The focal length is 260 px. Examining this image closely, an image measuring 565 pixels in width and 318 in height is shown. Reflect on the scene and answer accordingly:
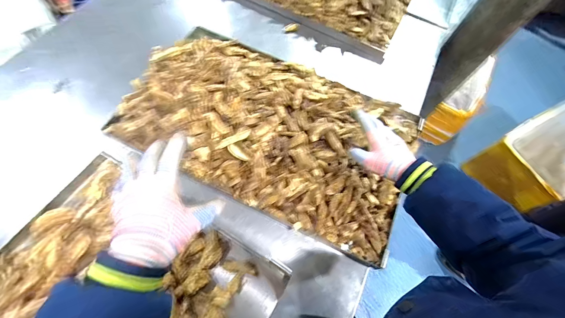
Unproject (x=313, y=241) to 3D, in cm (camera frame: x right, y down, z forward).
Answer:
(7.0, 18.4, 57.3)

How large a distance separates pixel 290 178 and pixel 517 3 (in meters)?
0.812

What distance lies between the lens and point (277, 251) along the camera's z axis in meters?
0.556

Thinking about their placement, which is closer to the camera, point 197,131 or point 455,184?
point 455,184

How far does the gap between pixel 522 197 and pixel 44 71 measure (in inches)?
73.64

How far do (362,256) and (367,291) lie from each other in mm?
801

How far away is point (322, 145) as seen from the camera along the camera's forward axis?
61.0 cm

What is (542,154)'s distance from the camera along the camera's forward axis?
112.2 centimetres

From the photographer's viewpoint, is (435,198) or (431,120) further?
(431,120)

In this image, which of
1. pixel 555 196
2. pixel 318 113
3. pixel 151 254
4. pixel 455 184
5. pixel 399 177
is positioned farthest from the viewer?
pixel 555 196

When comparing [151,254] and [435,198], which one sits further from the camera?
[435,198]

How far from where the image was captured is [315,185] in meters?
0.570

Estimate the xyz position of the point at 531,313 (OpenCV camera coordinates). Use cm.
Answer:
(17.1, 10.6, 17.6)

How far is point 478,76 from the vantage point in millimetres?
1260

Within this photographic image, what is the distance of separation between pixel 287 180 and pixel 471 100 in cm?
118.0

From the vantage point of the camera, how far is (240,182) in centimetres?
57.7

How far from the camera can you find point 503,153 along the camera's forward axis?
46.51 inches

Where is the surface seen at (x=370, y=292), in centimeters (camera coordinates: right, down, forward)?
(41.1, 62.3, 120.0)

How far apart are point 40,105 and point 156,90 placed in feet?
1.207

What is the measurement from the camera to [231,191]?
0.581 m

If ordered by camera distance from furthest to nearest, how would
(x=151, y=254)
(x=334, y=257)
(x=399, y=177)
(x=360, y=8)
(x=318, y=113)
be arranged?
(x=360, y=8) > (x=318, y=113) > (x=334, y=257) > (x=399, y=177) > (x=151, y=254)

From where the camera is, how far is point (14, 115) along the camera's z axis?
26.36 inches

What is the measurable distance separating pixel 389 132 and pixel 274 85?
1.013 ft
